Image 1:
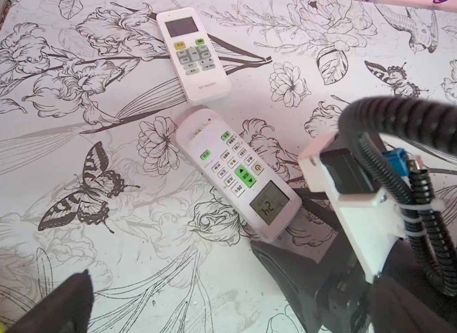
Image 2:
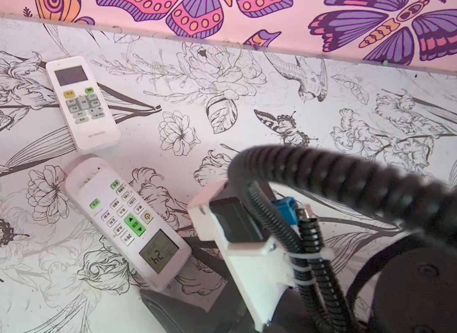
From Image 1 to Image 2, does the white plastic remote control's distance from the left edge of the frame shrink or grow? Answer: Shrink.
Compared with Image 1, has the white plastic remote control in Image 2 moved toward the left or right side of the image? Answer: Left.
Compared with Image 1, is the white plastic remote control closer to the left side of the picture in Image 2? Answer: Yes.
